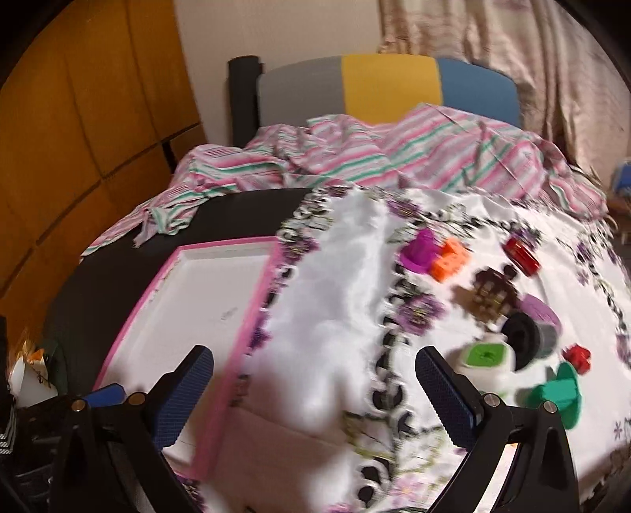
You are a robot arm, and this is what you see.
For this image, determine the depth of the spot at (x=411, y=210). Reply in plain English.
Roughly 373 millimeters from the viewpoint.
Tell which is farther away: the spot at (x=279, y=303) or the spot at (x=182, y=135). Reply in plain English.
The spot at (x=182, y=135) lies farther out.
I need the actual distance from the spot at (x=279, y=303) to the spot at (x=407, y=316), not the on-screen one. Reply in plain English.
They're about 144 millimeters apart.
What's the depth to the spot at (x=106, y=293)? Reply in plain English.
Roughly 365 millimeters from the viewpoint.
What's the depth to the spot at (x=206, y=159)? Reply in plain English.
613 millimeters.
Compute the depth difference, the spot at (x=200, y=174) minus the spot at (x=407, y=316). Reply in plain English.
Roughly 337 millimeters farther from the camera.
Measure how far the spot at (x=200, y=174) and the spot at (x=182, y=135) are from each other. Reply in plain English.
About 742 millimeters apart.
